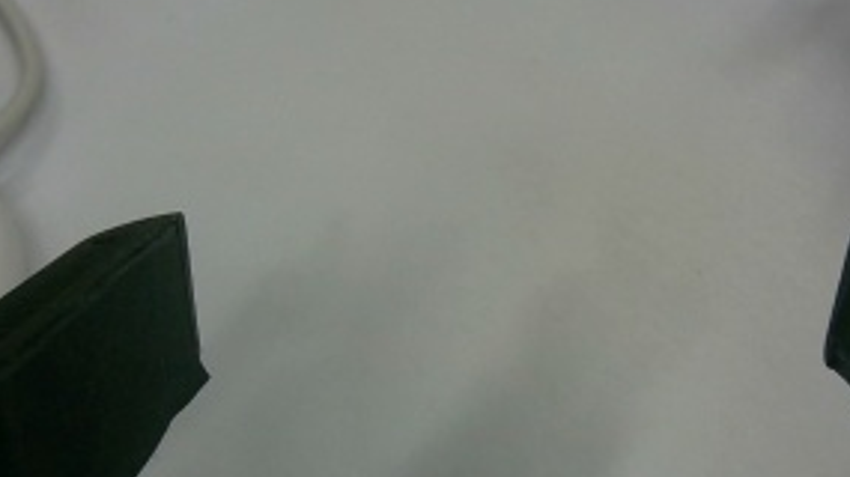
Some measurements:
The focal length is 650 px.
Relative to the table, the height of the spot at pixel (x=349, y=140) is 0.0 centimeters.
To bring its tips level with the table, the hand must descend 10.7 centimeters.
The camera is 20.3 centimeters above the table.
